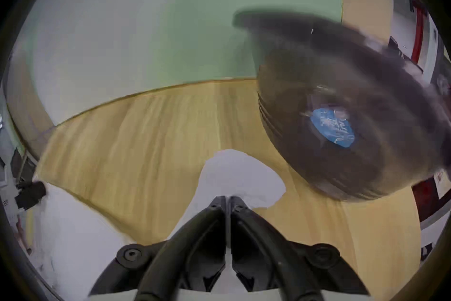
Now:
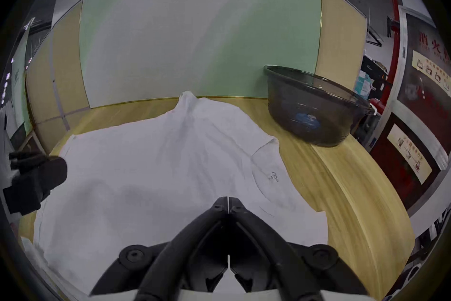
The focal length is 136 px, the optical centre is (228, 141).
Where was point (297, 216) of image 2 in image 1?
out of view
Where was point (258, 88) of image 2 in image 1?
[243, 63]
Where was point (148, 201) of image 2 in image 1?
out of view
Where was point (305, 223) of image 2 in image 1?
out of view
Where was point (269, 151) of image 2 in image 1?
hidden
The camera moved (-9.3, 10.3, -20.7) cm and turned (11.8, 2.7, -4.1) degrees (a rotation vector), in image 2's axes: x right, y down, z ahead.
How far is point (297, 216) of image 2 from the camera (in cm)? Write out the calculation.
In image 1: out of view, so can't triangulate
Depth: about 17.4 cm
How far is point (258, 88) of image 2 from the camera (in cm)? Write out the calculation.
In image 1: (243, 63)
Lens distortion: too large to triangulate
Depth: about 53.1 cm
